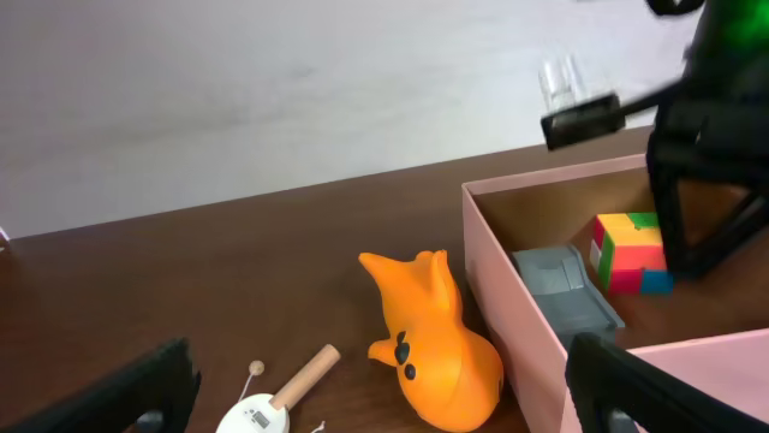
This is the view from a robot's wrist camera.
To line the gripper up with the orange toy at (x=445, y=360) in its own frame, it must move 3.9 in down.
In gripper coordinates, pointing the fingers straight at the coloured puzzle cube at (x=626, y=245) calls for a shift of 7.6 in right and 3.3 in down.
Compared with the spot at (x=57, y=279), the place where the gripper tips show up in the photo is lower.
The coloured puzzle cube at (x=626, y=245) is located 11.3 in from the end effector's fingertips.
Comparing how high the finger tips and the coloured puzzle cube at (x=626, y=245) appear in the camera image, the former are lower.
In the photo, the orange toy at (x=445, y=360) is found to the right of the gripper.
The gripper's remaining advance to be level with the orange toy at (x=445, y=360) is 3.7 in.
